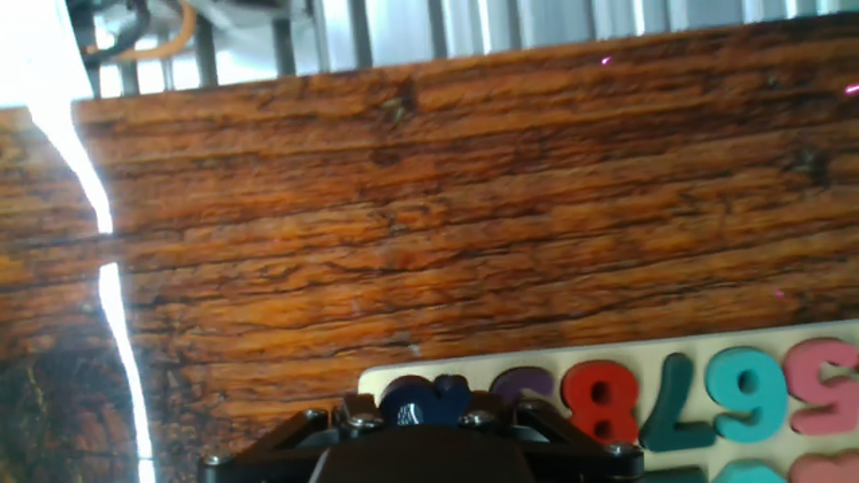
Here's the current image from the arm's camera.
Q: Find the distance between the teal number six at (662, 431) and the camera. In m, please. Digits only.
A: 0.302
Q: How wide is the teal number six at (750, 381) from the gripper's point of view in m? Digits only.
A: 0.038
